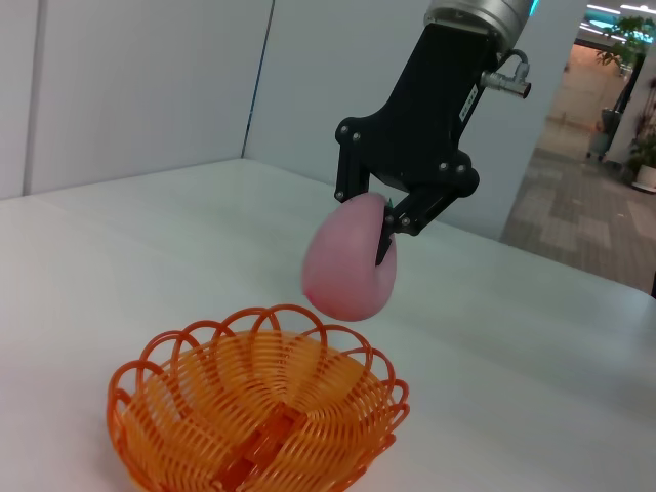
Along the viewing direction, how far away is the point located at (257, 411) (centimetres)?
32.0 centimeters
Taking 100 centimeters as the threshold, is the point at (297, 83) beyond it from the camera? Answer yes or no.
no
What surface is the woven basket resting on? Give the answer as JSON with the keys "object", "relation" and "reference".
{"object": "woven basket", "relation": "on", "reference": "white table"}
Looking at this photo, would you say the point at (481, 155) is nearer to the camera than the point at (88, 33)? Answer yes or no.
no
Determine the distance from the point at (148, 85) to the point located at (257, 411). [centimetres]
42.2 centimeters
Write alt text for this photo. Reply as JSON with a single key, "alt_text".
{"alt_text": "A black robot gripper holds a pink, rounded object above a woven orange basket on a white table."}
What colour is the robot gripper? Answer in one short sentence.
The robot gripper is black.
